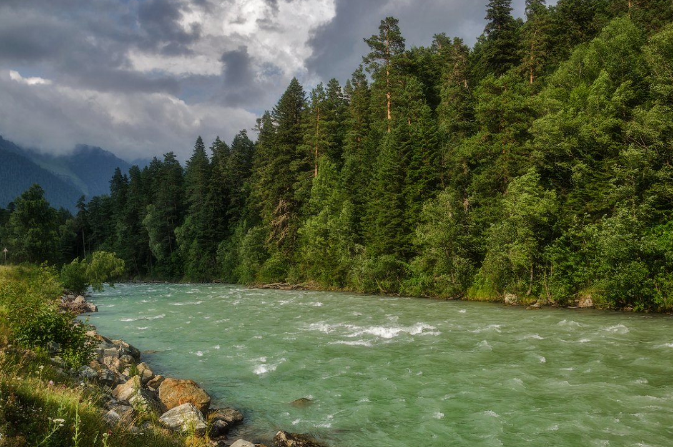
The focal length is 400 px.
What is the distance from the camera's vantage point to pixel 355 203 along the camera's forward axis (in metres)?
50.3

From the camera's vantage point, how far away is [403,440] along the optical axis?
9245mm

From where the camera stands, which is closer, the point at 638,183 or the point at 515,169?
the point at 638,183

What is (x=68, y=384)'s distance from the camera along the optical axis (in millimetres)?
8560

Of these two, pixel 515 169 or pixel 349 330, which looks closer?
pixel 349 330

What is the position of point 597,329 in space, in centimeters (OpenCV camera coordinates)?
(1254, 514, 1962)

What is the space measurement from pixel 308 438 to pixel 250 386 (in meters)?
4.46

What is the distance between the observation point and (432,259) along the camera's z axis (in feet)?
122

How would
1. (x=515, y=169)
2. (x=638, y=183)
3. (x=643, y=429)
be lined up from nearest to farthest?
(x=643, y=429) → (x=638, y=183) → (x=515, y=169)

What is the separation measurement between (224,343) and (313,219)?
33.5 m

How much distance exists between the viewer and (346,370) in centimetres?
1440

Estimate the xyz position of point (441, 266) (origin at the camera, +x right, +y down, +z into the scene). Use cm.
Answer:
(927, 380, 3568)

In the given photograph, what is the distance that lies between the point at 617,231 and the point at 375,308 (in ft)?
53.6

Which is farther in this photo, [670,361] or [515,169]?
[515,169]

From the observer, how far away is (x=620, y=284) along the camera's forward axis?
2524cm

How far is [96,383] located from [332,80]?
67626mm

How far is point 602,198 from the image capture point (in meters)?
29.0

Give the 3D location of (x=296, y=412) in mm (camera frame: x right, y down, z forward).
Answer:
(-1116, 5205, 10908)

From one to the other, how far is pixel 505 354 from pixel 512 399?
4.74 m

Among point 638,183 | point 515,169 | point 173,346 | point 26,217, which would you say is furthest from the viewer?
point 26,217

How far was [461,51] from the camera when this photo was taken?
166 ft

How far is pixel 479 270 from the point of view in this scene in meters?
34.9

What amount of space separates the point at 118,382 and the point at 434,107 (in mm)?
59587
